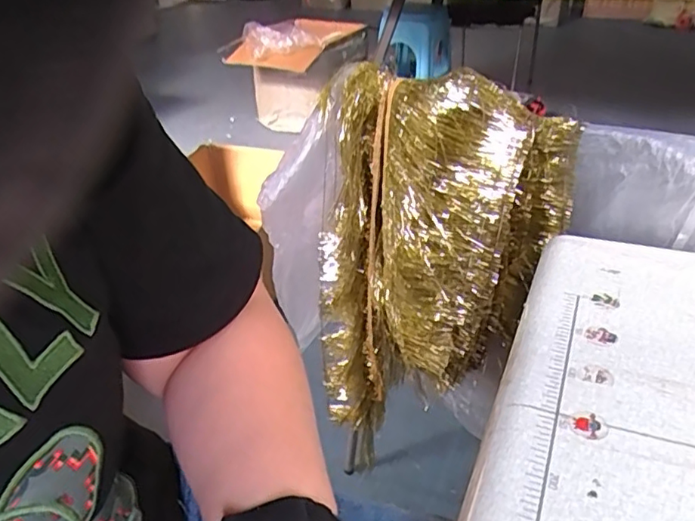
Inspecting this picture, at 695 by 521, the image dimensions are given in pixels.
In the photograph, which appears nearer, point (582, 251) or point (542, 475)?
point (542, 475)

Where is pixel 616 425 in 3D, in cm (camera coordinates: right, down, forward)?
(17.9, 11.0, 38.8)

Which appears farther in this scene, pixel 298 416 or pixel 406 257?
pixel 406 257

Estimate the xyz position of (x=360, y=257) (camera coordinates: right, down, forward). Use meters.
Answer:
(0.018, -0.005, 0.788)

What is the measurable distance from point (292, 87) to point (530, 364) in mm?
2369

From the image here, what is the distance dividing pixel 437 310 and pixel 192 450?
42.5 cm

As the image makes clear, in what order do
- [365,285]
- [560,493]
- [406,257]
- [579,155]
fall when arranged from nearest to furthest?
[560,493] < [579,155] < [406,257] < [365,285]

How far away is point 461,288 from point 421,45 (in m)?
2.163

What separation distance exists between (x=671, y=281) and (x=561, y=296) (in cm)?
9.7

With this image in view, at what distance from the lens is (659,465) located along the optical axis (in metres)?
0.360

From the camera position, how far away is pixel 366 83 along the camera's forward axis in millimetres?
703

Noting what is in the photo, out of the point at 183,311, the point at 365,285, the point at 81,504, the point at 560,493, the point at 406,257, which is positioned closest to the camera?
the point at 81,504

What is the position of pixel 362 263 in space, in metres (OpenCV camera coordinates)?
(0.021, 0.004, 0.792)

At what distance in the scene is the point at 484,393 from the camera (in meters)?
0.810

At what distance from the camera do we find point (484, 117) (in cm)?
58.2

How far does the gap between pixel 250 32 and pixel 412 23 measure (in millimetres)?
713

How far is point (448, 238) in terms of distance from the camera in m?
0.638

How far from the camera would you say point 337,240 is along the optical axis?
32.57 inches

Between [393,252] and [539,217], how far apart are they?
0.175 m

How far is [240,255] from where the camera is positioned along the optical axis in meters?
0.351

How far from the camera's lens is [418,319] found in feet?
2.380

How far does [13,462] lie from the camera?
0.740 feet

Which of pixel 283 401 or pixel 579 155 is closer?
pixel 283 401
